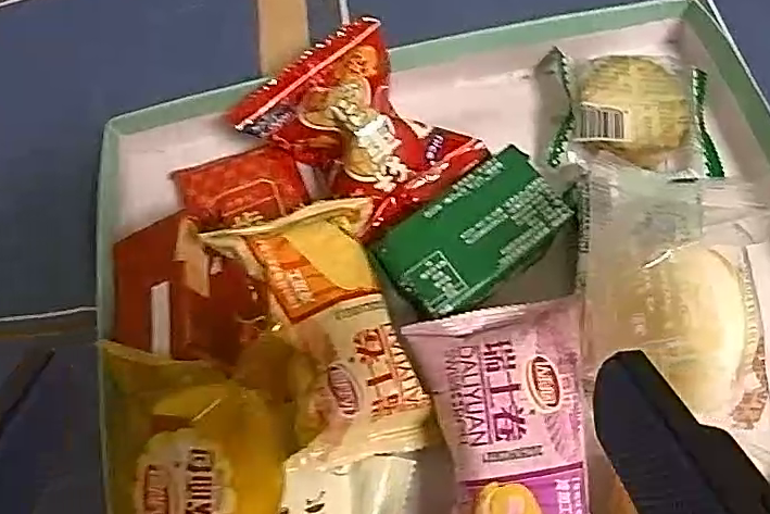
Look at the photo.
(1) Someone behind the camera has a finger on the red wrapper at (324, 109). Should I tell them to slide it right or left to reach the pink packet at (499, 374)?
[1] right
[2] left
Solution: [1]
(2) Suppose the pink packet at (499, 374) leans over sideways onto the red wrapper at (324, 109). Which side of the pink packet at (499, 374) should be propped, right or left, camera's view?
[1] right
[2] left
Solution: [2]
